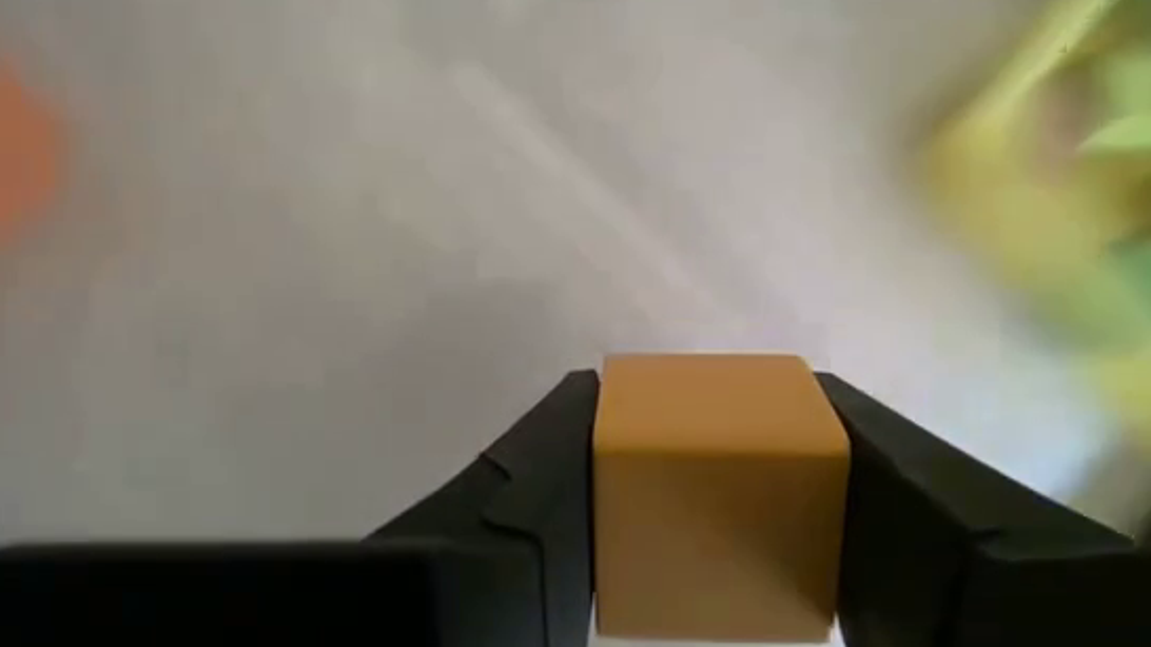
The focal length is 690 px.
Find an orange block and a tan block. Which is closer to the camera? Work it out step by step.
Orange block: at (7, 135), depth ≈ 21.1 cm
Tan block: at (719, 430), depth ≈ 8.5 cm
Compare the depths: 8.5 < 21.1
Answer: tan block
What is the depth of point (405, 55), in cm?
23.0
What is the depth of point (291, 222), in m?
0.223
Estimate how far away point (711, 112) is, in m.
0.245
